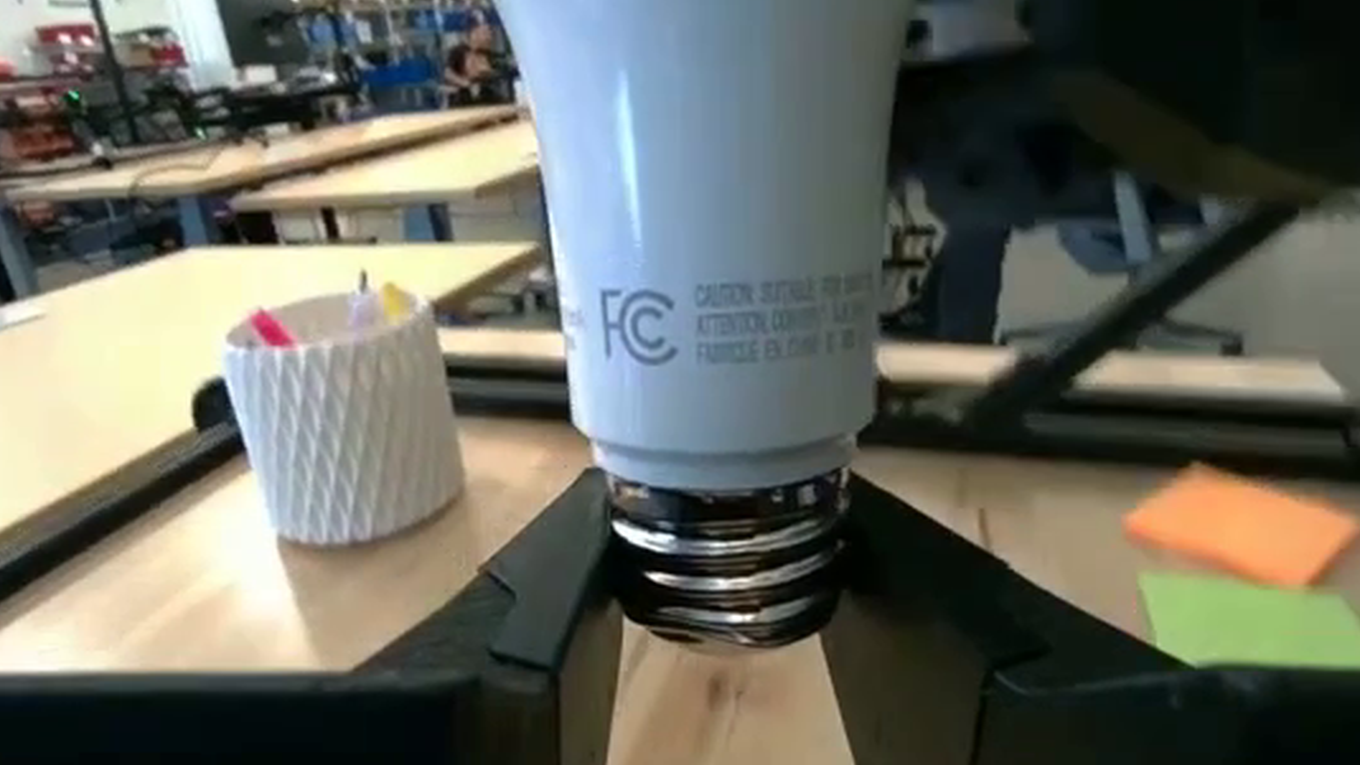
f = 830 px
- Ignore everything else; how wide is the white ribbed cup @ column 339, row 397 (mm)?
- 112 mm
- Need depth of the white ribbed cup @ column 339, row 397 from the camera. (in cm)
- 43.3 cm
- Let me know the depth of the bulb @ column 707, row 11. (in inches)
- 2.8 in
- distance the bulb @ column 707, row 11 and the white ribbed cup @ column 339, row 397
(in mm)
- 404 mm
